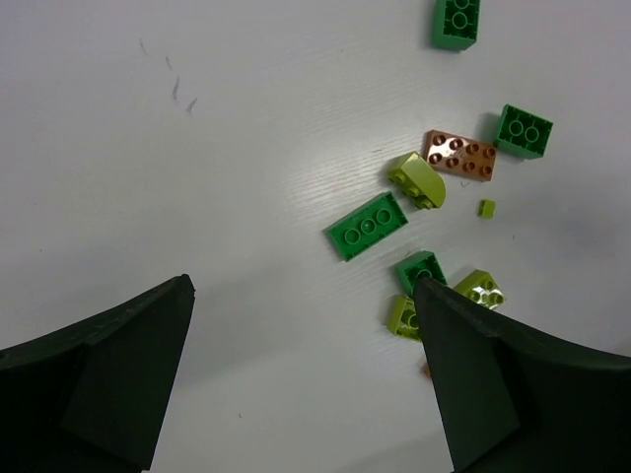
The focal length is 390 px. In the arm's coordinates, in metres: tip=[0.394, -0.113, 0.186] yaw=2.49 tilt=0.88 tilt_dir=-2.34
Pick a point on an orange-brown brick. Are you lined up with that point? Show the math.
Orange-brown brick: at (450, 153)
Going straight down, the gripper lands at: (280, 258)
Error right in the picture ≈ 0.146 m
Error up in the picture ≈ 0.089 m
Picture right, in the arm's axes = (cos(yaw), sin(yaw)) = (cos(2.49), sin(2.49)) = (-0.795, 0.606)
Picture up, in the arm's axes = (-sin(yaw), cos(yaw)) = (-0.606, -0.795)
Move = error right * picture right + error up * picture up = 0.146 * (-0.795, 0.606) + 0.089 * (-0.606, -0.795) = (-0.170, 0.018) m
Goal = tip + move = (0.394, -0.113) + (-0.170, 0.018) = (0.224, -0.095) m
Distance to move = sqrt((-0.170)^2 + 0.018^2) = 0.171 m
Lined up (within 0.02 m)? 0.171 >= 0.02, so no
